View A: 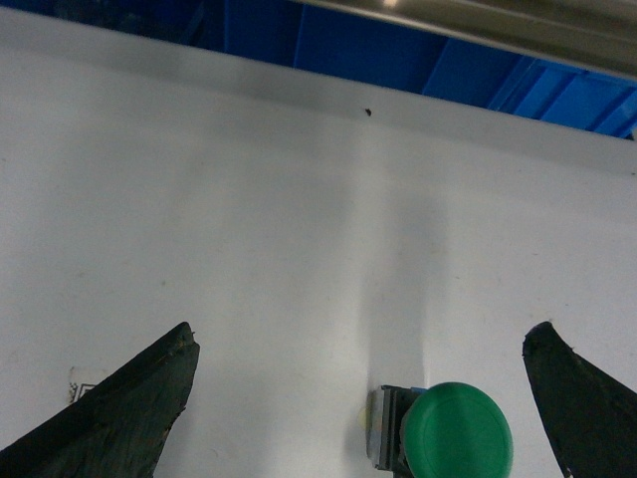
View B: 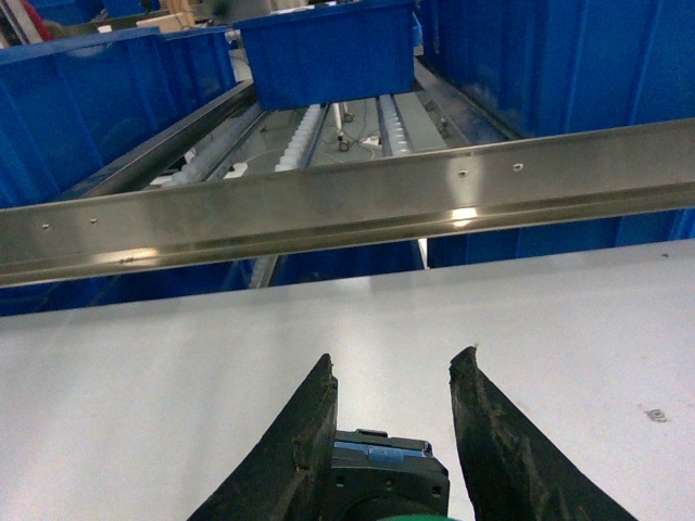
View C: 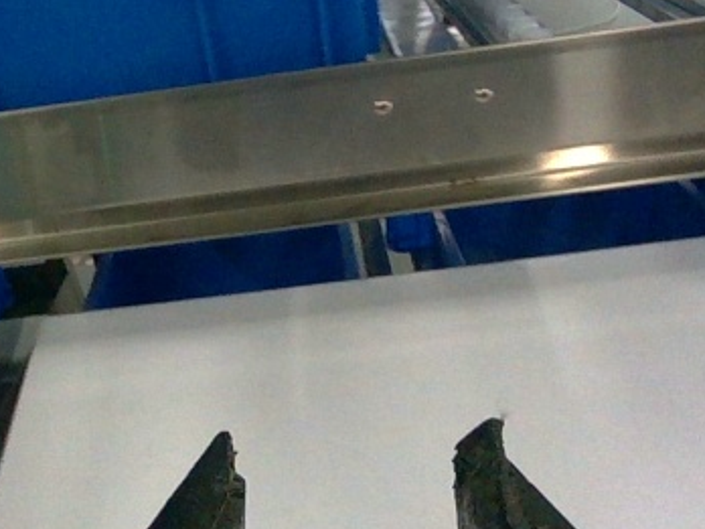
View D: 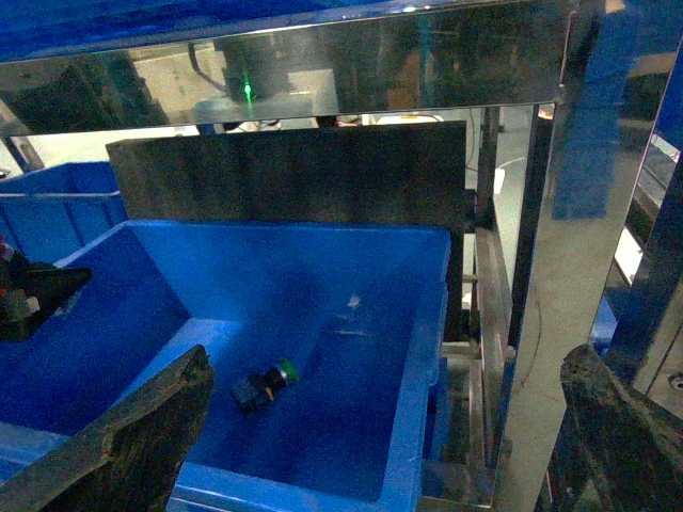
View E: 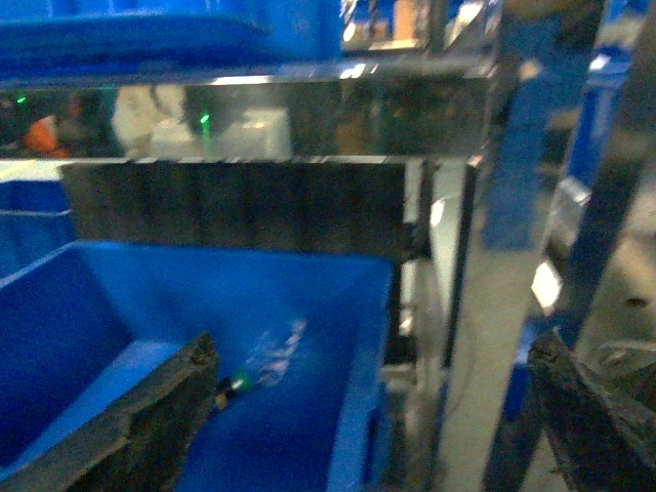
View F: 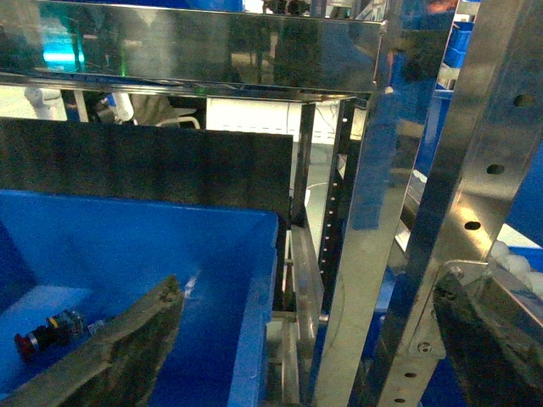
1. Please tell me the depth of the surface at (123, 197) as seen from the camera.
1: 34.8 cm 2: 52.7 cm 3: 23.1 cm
2
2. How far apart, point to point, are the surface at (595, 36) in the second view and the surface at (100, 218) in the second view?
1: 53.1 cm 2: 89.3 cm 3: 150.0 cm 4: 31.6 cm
1
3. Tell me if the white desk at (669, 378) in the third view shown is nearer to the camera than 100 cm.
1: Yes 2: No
1
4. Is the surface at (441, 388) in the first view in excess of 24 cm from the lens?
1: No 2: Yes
1
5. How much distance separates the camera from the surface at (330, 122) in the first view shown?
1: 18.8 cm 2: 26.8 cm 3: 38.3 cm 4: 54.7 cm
2
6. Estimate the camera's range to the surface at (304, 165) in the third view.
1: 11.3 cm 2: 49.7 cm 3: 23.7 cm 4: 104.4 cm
2
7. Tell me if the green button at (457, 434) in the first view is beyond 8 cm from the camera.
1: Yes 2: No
1
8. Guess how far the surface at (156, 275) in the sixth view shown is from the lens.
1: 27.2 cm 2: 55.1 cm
2
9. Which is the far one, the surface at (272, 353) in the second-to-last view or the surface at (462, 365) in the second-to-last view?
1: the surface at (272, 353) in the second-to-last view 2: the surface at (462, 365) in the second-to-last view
1
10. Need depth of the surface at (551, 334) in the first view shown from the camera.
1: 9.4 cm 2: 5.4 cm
1
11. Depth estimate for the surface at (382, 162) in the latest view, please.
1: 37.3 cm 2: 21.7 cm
2
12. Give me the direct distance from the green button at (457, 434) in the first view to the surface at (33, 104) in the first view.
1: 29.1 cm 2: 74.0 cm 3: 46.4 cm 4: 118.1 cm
1
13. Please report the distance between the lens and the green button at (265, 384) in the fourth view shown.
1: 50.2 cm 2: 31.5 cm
1
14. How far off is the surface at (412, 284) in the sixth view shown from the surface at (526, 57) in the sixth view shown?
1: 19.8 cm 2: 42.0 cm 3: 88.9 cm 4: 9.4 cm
1
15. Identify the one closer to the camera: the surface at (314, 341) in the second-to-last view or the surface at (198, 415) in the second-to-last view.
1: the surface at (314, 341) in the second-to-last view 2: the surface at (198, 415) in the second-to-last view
2
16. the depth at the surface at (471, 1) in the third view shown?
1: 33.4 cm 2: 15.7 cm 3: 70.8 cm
3
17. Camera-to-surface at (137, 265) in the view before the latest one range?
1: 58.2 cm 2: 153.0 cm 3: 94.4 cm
1
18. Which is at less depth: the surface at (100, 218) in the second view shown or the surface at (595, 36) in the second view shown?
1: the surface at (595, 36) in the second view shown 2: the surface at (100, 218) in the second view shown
1
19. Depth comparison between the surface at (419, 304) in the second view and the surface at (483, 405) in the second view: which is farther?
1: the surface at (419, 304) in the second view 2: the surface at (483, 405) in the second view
1
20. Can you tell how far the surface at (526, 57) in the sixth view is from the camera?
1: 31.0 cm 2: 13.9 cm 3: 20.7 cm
3
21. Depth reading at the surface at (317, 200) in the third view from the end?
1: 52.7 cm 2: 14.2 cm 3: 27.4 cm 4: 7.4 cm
1
